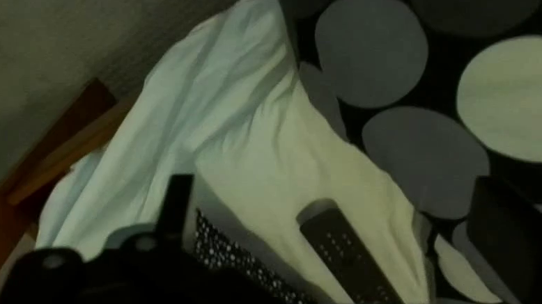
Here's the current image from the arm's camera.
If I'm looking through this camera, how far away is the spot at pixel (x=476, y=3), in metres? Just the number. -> 0.400
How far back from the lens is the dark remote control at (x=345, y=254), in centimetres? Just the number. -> 55.3
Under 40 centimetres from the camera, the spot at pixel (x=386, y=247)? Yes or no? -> no
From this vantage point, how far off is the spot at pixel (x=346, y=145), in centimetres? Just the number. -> 51.4
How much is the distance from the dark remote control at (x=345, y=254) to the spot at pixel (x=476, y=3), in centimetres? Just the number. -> 28.2
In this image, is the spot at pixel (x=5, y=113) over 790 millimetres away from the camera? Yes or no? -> yes
